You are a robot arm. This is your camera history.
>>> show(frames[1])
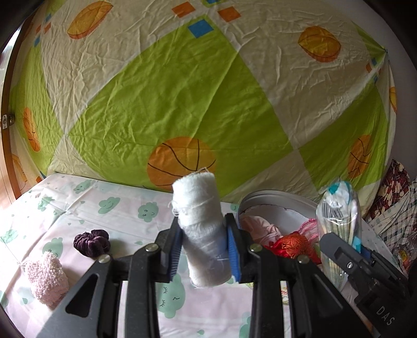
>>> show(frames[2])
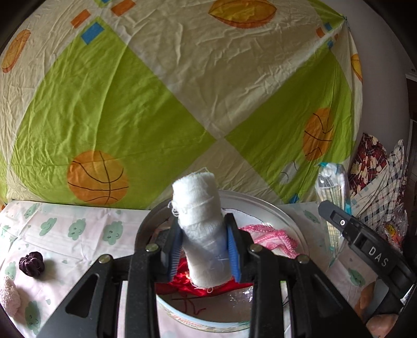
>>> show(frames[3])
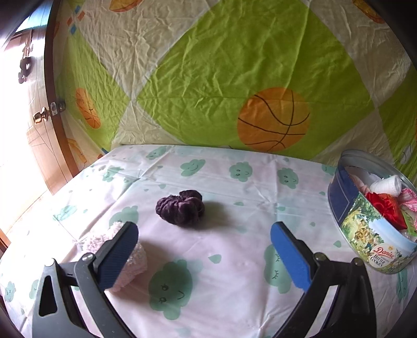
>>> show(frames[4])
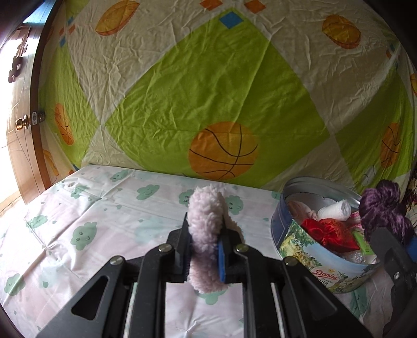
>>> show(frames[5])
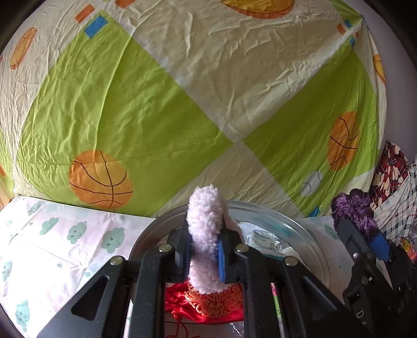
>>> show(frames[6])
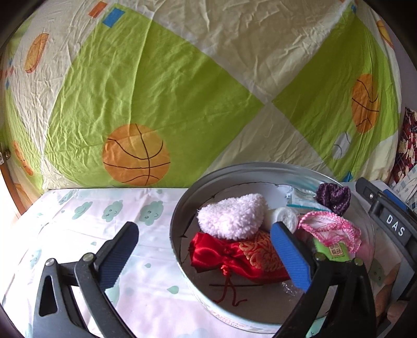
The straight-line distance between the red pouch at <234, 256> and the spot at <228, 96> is 0.222 metres.
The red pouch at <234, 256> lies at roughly 0.125 metres from the camera.
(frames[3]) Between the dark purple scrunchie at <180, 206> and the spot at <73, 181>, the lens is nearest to the dark purple scrunchie at <180, 206>.
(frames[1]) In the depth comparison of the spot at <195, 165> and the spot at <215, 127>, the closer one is the spot at <215, 127>.
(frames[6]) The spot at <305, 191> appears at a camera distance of 0.265 metres.
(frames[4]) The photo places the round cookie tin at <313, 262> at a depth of 0.143 metres.
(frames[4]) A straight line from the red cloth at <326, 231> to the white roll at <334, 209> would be 0.058 metres long.
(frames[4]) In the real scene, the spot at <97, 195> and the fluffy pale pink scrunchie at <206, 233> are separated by 0.320 metres, point to point.
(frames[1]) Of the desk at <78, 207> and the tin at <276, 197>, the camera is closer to the desk.
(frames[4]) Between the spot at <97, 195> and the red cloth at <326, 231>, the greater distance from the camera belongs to the spot at <97, 195>.
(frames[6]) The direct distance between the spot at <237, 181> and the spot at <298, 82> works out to 0.224 metres.
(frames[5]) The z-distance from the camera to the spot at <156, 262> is 0.068 metres.
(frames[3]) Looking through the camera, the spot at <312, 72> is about 0.182 metres away.
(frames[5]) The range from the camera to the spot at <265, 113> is 0.228 metres.
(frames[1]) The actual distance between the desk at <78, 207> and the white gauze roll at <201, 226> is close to 0.325 metres.
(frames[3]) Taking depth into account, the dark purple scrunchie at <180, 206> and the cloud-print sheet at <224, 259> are 0.079 metres apart.
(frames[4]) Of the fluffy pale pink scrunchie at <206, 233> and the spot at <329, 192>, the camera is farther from the spot at <329, 192>.
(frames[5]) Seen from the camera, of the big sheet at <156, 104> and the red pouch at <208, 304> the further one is the big sheet.
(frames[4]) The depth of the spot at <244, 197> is 0.349 metres.
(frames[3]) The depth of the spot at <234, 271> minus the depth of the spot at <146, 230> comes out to -0.052 metres.
